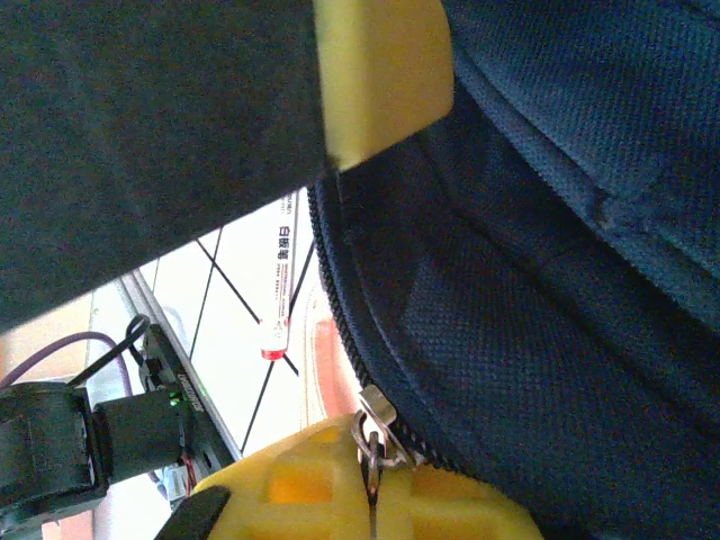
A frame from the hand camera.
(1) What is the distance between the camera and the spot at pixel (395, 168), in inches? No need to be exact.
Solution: That's 4 inches.
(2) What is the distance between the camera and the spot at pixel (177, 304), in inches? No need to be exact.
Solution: That's 15 inches.
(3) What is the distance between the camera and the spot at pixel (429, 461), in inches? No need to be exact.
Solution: That's 3 inches.
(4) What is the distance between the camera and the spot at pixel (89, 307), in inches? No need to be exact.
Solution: That's 25 inches.
